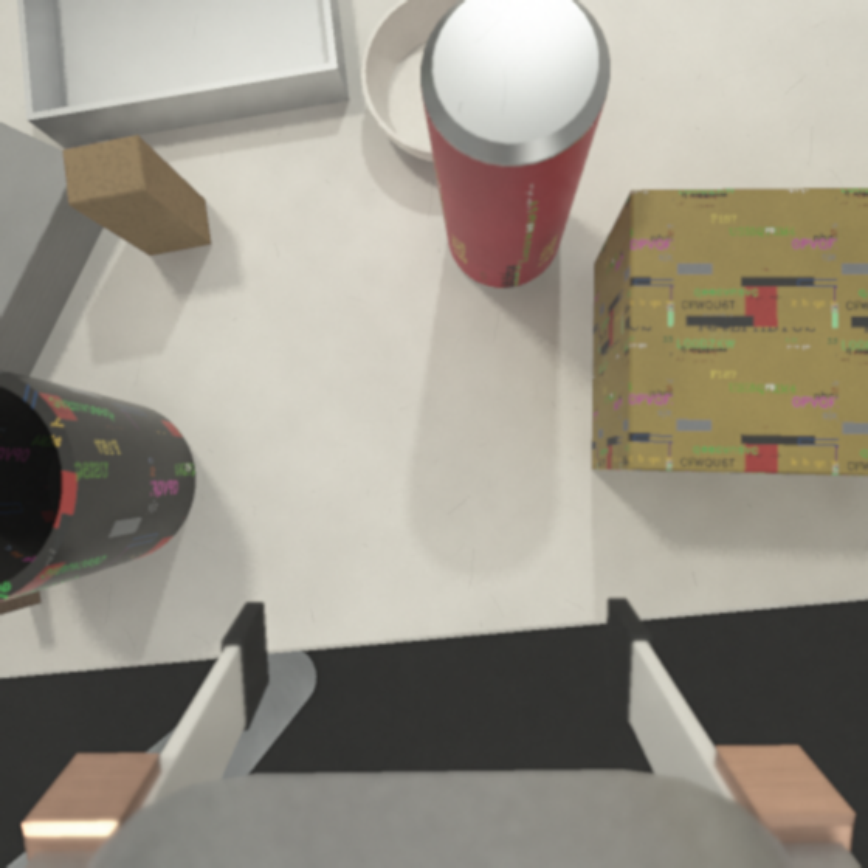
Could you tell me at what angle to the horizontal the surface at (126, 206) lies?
About 90°
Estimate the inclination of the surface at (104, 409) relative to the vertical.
About 2°
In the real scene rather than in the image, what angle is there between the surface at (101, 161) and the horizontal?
About 0°
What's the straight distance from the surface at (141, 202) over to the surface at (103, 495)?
About 12 cm
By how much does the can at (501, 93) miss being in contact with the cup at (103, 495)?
About 15 cm
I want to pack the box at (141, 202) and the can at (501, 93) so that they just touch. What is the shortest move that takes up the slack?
About 12 cm
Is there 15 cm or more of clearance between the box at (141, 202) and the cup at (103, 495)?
No
